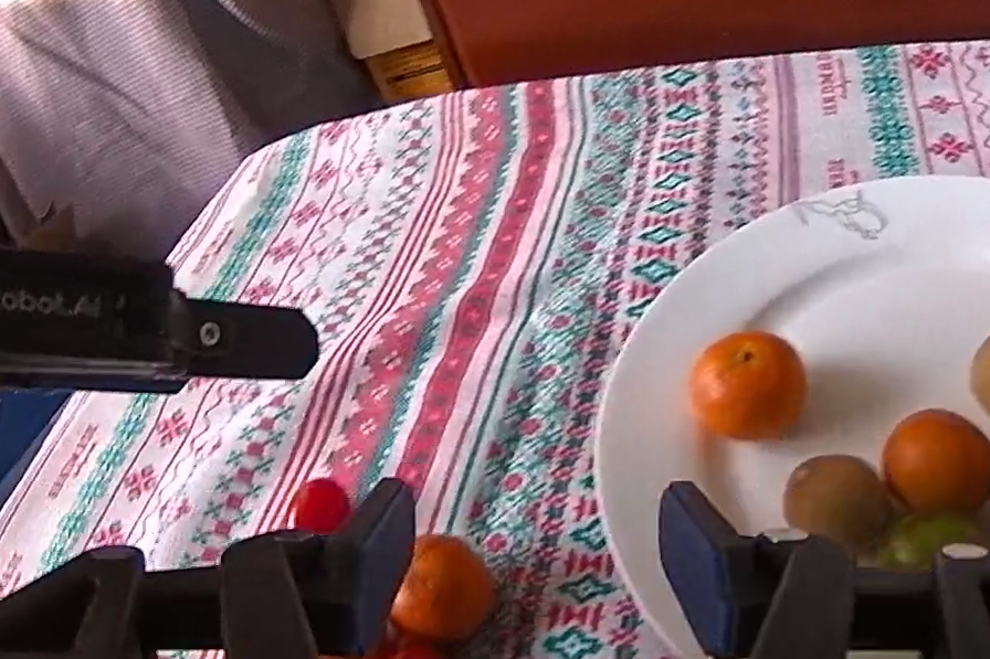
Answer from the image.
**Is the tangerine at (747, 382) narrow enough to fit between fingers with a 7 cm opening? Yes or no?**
Yes

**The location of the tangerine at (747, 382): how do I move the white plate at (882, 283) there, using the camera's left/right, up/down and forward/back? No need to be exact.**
Left 6 cm, down 3 cm, back 4 cm

